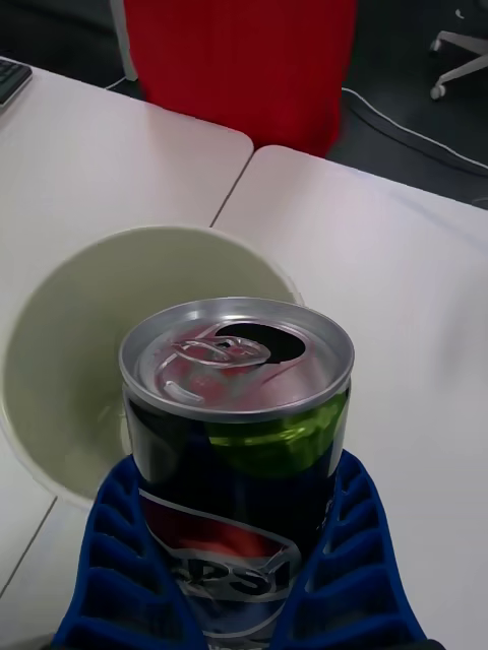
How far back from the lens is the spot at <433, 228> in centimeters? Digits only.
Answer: 61.3
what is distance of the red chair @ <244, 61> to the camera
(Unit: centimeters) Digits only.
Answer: 56.1
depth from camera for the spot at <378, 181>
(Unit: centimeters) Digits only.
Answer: 65.2
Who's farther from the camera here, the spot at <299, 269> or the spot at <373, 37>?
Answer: spot at <373, 37>
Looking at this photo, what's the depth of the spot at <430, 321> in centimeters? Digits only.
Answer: 53.8
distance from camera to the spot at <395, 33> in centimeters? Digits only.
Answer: 210.8
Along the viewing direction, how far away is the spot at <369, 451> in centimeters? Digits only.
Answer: 45.8
